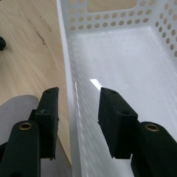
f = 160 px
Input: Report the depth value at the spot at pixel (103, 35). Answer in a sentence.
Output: The z-distance from the camera to the spot at pixel (103, 35) is 27.8 cm.
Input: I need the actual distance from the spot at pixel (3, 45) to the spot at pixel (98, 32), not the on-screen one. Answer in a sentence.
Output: The Euclidean distance from the spot at pixel (3, 45) to the spot at pixel (98, 32) measures 16.6 cm.
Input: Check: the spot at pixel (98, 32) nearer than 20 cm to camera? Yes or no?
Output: no
